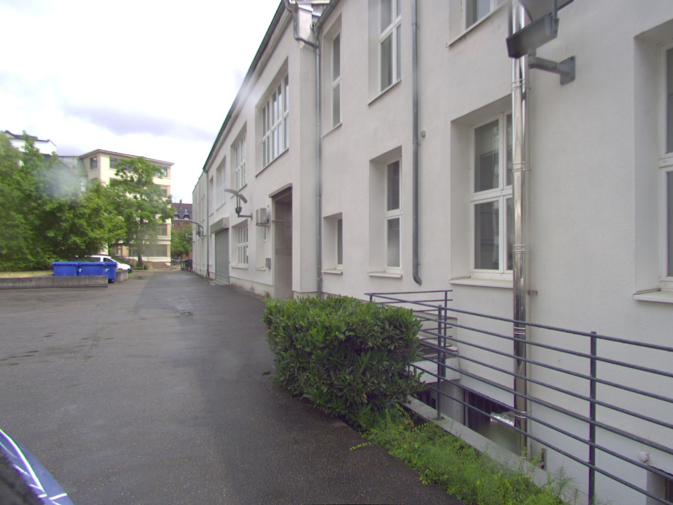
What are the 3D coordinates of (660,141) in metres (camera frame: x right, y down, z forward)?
(3.16, -1.06, 3.94)

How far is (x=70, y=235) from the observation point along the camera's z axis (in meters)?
28.9

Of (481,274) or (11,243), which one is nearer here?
(481,274)

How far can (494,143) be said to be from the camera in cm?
648

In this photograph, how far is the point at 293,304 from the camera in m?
12.1

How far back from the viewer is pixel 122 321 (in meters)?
10.2

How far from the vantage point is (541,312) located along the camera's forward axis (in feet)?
15.9

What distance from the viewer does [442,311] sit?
6.62 m

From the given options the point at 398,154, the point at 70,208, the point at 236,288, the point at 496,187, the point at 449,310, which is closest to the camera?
the point at 496,187

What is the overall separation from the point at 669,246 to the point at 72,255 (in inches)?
1326

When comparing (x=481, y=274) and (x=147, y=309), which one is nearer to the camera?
(x=481, y=274)

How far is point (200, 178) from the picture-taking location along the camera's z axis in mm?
38147

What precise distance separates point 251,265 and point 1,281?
11.6 metres

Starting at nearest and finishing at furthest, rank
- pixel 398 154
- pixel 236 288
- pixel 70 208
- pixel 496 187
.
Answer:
pixel 496 187 → pixel 398 154 → pixel 236 288 → pixel 70 208

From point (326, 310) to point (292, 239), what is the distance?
7.80 ft

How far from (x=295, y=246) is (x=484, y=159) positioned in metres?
6.33

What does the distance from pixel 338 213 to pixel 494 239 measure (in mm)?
4964

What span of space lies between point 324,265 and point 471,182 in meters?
5.74

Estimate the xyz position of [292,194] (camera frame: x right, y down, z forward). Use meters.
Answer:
(-1.25, -1.63, 12.23)

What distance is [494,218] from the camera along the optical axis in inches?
287

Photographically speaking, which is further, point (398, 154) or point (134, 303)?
point (134, 303)

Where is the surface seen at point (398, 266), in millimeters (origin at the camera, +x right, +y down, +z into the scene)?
(1291, 281, 8629)

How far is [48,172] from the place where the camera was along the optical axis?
92.7ft
